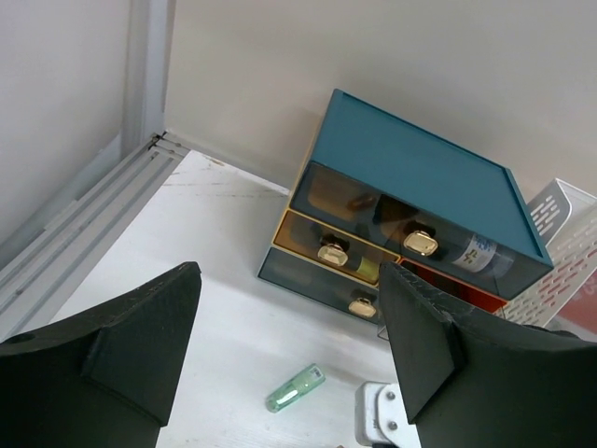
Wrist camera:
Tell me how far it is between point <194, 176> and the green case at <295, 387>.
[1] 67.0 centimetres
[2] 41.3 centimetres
2
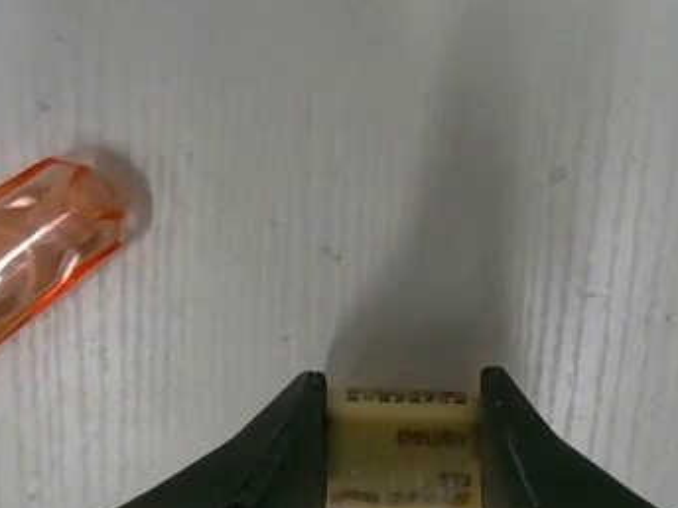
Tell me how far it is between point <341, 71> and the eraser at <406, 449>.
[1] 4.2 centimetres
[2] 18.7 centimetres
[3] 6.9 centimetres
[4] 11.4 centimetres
3
